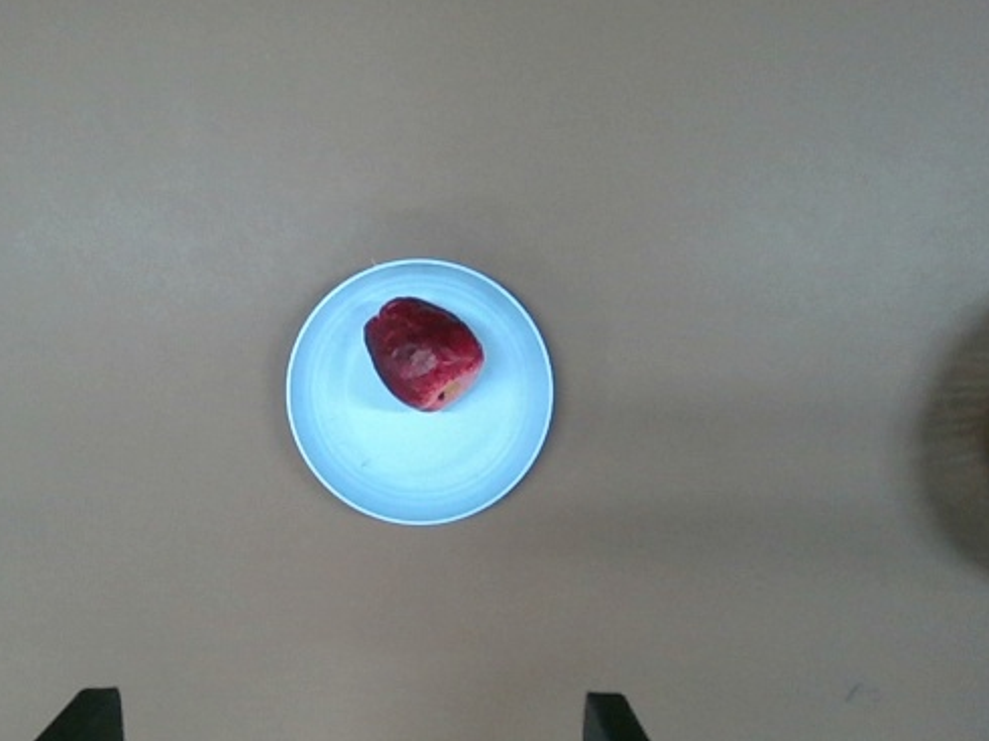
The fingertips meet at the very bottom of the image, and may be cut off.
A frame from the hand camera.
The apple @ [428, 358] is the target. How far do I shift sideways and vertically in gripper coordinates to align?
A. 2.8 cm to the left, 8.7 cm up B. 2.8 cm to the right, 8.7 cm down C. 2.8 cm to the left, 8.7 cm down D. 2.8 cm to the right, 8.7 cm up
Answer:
D
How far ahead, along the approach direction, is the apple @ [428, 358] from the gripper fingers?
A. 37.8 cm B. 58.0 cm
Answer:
A
